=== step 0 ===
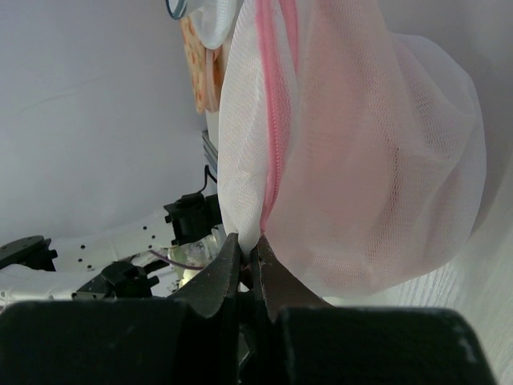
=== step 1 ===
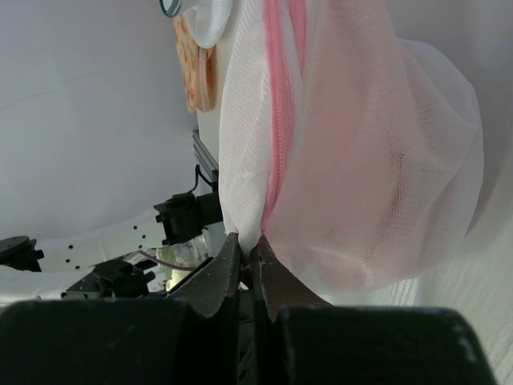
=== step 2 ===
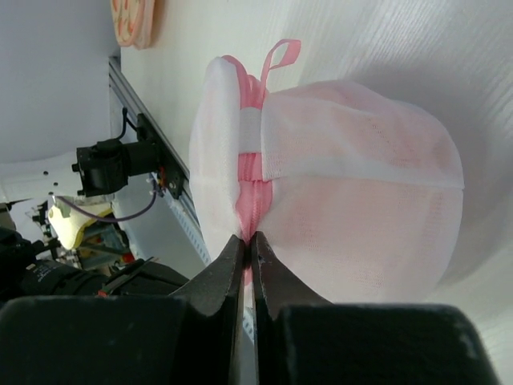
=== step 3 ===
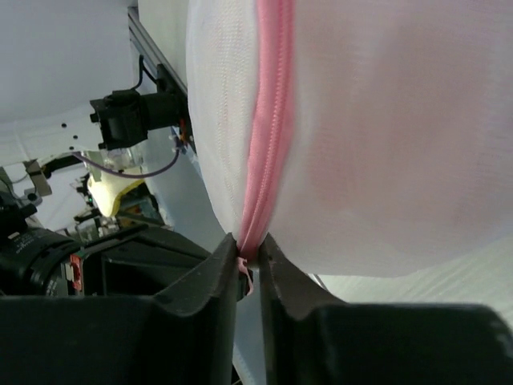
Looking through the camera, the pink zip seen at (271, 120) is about 10.8 cm away.
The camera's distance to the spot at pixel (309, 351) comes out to 4.3 cm.
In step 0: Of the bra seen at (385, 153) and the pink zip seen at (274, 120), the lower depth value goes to the pink zip.
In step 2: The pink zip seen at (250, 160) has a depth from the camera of 13.4 cm.
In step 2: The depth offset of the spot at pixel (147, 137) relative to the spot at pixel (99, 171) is 11.0 cm.
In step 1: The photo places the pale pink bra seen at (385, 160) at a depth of 14.2 cm.
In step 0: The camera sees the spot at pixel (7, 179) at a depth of 74.2 cm.
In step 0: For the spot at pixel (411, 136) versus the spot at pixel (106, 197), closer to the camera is the spot at pixel (411, 136).
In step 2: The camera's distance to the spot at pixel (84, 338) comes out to 3.2 cm.
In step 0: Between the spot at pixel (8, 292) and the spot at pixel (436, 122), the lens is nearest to the spot at pixel (436, 122).
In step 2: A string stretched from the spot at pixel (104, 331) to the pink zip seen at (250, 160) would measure 10.7 cm.
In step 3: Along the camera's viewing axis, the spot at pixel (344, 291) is 32.5 cm out.
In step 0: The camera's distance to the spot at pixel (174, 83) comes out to 77.8 cm.
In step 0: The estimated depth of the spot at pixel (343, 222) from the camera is 15.4 cm.
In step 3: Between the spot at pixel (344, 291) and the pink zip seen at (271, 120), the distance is 26.5 cm.
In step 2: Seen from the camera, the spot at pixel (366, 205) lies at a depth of 15.6 cm.
